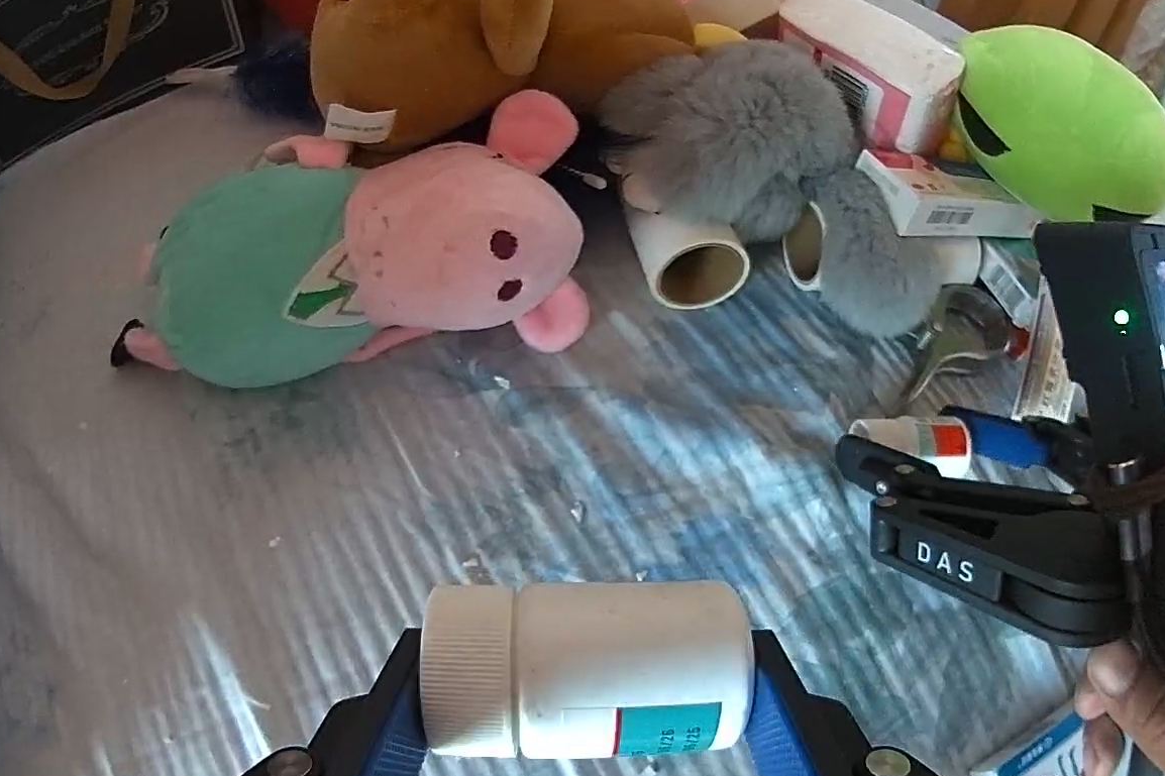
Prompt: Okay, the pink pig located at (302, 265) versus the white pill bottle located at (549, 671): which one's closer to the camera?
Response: white pill bottle

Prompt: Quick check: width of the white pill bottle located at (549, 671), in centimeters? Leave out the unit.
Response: 3.1

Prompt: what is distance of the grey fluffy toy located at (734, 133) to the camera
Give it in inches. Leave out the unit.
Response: 8.2

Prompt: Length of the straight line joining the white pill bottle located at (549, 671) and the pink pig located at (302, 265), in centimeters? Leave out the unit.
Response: 16.8

